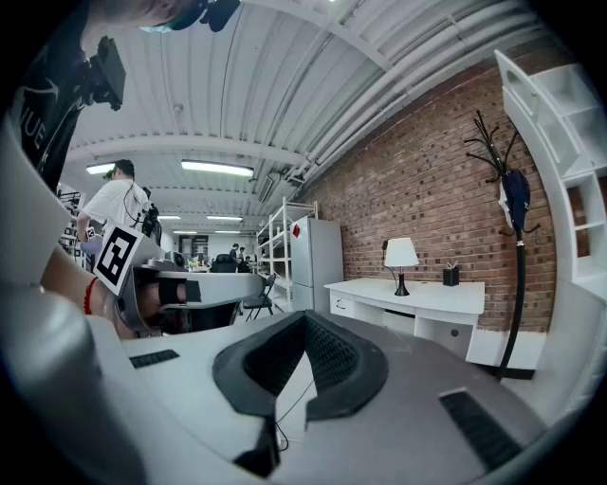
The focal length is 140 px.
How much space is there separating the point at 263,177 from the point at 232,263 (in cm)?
205.7

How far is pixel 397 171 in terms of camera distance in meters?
1.236

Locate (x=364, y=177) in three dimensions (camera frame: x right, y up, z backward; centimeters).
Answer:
(74.4, 78.6, -162.8)

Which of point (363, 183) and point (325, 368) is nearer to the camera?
point (325, 368)

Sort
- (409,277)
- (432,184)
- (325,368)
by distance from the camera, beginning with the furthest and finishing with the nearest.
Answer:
(409,277)
(432,184)
(325,368)

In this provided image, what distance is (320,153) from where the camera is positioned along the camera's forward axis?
80.16 inches

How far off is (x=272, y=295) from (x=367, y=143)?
10.335ft

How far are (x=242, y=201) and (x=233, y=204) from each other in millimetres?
383

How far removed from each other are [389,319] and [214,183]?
422.3 centimetres

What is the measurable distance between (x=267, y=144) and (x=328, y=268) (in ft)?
7.182

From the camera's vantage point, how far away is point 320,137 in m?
2.030

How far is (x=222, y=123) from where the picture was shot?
1.514m

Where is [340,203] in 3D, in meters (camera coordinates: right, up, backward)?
(0.518, 0.553, -2.048)

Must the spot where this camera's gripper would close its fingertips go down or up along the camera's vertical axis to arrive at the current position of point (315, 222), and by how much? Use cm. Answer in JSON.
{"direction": "up", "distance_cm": 27.9}

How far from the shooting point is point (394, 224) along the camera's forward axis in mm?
1310

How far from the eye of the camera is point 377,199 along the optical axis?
1487mm

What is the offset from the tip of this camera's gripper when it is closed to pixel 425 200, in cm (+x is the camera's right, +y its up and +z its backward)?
(106.3, 40.6, -91.0)

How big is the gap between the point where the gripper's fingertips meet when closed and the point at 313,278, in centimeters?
157.6

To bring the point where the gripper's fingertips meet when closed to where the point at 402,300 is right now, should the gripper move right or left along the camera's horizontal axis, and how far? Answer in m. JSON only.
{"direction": "right", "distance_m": 0.569}

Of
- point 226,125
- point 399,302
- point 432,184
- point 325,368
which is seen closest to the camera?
point 325,368

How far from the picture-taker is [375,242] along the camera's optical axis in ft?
4.967

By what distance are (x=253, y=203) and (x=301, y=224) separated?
308.3cm

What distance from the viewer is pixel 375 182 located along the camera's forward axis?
1496 mm

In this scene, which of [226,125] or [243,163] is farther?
[243,163]

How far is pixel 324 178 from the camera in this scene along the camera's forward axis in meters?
2.388

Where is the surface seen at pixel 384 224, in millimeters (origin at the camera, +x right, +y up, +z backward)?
(848, 166, -1408)

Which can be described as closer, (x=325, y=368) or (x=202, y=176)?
(x=325, y=368)
